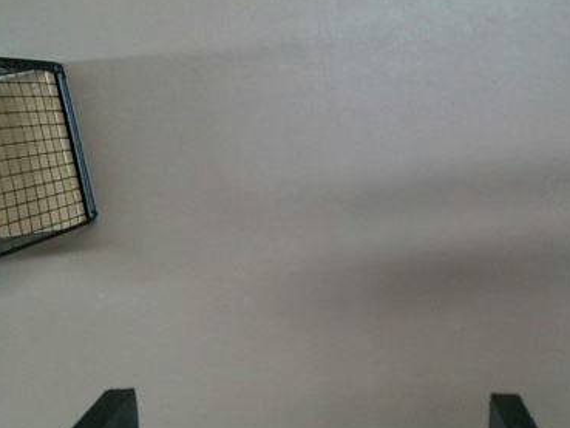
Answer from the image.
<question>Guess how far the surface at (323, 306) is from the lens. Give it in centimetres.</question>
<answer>58.0 centimetres</answer>
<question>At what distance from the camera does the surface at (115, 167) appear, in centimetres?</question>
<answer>60.4 centimetres</answer>
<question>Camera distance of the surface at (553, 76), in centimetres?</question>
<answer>48.1 centimetres</answer>
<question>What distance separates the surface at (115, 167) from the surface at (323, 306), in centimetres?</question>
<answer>24.4 centimetres</answer>
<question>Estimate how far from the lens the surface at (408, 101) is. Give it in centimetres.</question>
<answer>51.8 centimetres</answer>
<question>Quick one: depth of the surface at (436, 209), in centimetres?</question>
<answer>53.2 centimetres</answer>
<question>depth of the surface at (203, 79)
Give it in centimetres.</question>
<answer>56.2 centimetres</answer>
